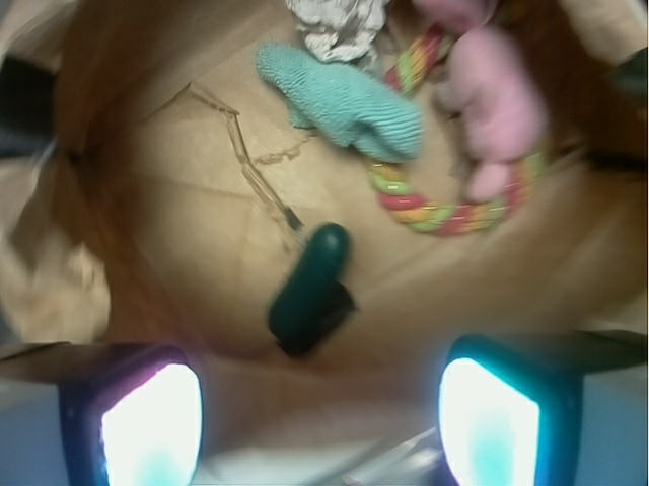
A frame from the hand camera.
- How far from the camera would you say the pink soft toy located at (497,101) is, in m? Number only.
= 0.130
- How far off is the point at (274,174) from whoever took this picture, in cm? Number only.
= 15.9
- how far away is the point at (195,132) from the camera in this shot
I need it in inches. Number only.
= 6.2
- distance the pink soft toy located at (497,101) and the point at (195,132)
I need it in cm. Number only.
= 13.3
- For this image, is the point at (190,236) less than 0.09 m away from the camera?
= no
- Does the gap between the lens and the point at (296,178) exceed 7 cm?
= yes
